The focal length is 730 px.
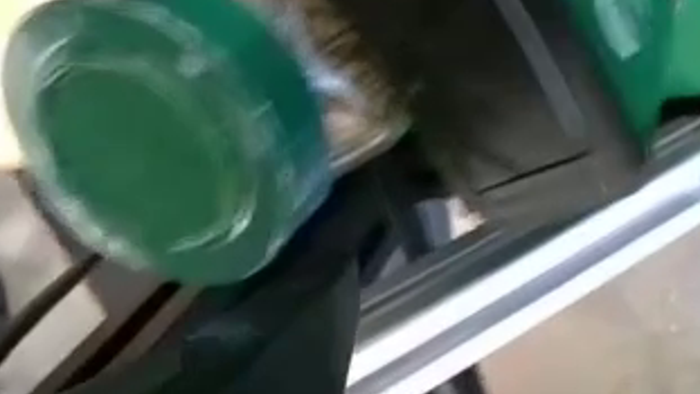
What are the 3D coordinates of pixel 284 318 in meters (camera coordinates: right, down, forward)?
(-0.007, 0.014, 0.088)

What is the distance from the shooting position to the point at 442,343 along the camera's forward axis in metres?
0.162

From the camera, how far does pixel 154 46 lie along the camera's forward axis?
9.2 centimetres

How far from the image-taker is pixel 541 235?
164 mm

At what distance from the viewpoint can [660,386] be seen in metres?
1.221

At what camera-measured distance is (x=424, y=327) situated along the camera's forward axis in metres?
0.156

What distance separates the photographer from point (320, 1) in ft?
0.355

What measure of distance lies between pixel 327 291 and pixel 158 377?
0.107 feet

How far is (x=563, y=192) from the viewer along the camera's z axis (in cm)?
11.4

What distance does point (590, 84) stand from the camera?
103 millimetres

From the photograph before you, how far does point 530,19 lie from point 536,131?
1.8 cm

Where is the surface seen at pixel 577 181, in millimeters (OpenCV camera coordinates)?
(36, -2, 111)

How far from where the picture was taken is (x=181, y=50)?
0.299 feet

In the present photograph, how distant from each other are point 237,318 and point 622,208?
0.115 metres

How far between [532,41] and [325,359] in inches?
2.08

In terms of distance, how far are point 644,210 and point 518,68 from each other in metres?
0.085

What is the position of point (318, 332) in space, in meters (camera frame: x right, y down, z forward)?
(-0.004, 0.018, 0.099)
